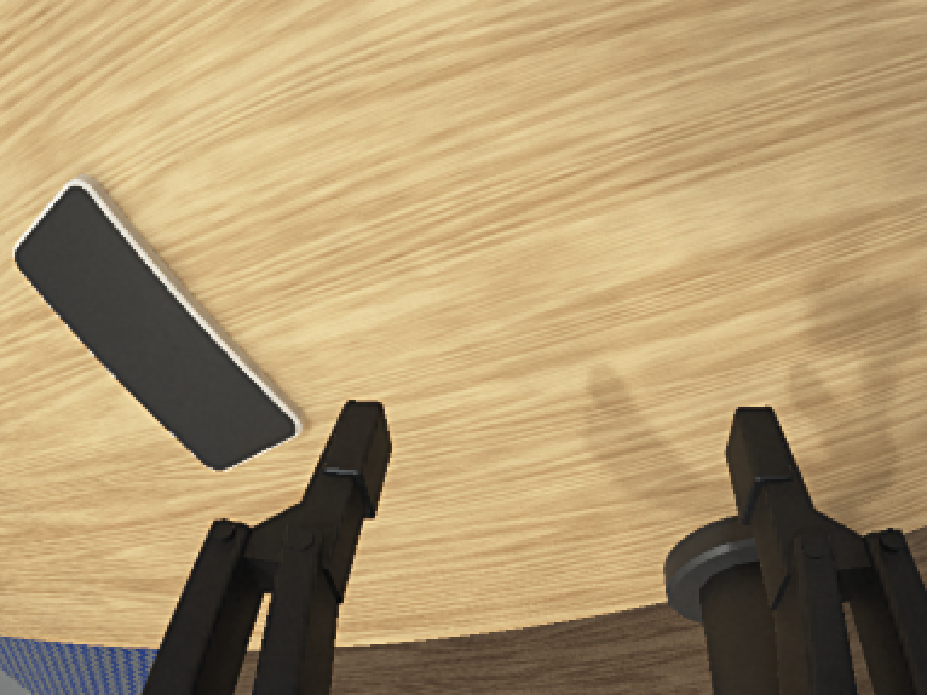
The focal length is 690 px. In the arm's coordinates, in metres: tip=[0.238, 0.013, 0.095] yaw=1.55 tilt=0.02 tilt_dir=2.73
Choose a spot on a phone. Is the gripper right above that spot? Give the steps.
Phone: at (151, 330)
Spot straight below the gripper: (559, 187)
Gap right in the picture ~ -0.184 m
Gap up in the picture ~ -0.065 m
Picture right, in the arm's axes = (cos(yaw), sin(yaw)) = (cos(1.55), sin(1.55)) = (0.021, 1.000)
Picture up, in the arm's axes = (-sin(yaw), cos(yaw)) = (-1.000, 0.021)
Move = gap right * picture right + gap up * picture up = -0.184 * (0.021, 1.000) + (-0.065) * (-1.000, 0.021) = (0.061, -0.185) m
Target = tip + move = (0.238, 0.013) + (0.061, -0.185) = (0.299, -0.172) m
Length of the move = sqrt(0.061**2 + (-0.185)**2) = 0.195 m
Lined up (within 0.02 m)? 0.195 >= 0.02, so no
